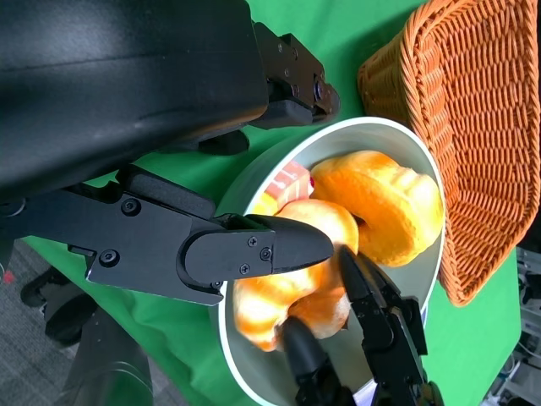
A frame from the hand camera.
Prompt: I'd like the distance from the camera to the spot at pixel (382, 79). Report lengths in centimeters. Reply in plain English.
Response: I'd estimate 28.3 centimeters.

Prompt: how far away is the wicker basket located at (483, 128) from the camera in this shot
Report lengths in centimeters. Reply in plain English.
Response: Approximately 39.1 centimeters.

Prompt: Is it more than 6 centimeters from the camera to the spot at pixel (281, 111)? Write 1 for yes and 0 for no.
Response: 1

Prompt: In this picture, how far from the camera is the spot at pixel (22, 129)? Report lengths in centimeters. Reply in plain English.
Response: The camera is 4.7 centimeters from the spot at pixel (22, 129).

